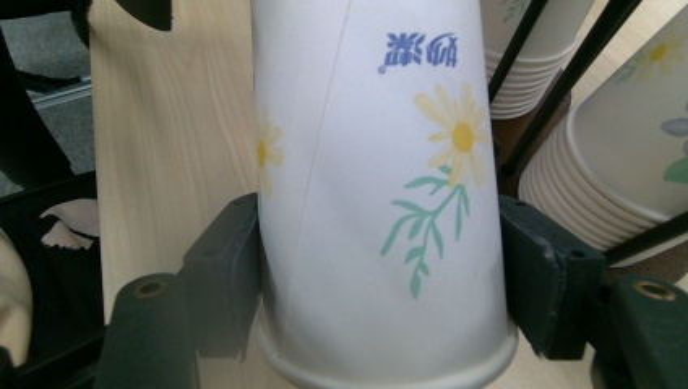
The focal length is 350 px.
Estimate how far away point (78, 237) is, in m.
0.273
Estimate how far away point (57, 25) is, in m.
1.170
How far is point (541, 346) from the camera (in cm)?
6.4
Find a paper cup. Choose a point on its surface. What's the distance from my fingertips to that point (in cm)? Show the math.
Where the fingertips would meet: pixel (371, 214), depth ~ 11.2 cm
Paper cup: pixel (385, 318), depth ~ 5.5 cm
Ahead = object depth - fingertip depth = 5.5 - 11.2 = -5.7 cm
Right of the fingertips ~ -0.2 cm
Down from the fingertips ~ 1.3 cm
Distance = sqrt(ahead**2 + right**2 + down**2) = sqrt((-5.7)**2 + (-0.2)**2 + 1.3**2) = 5.8 cm
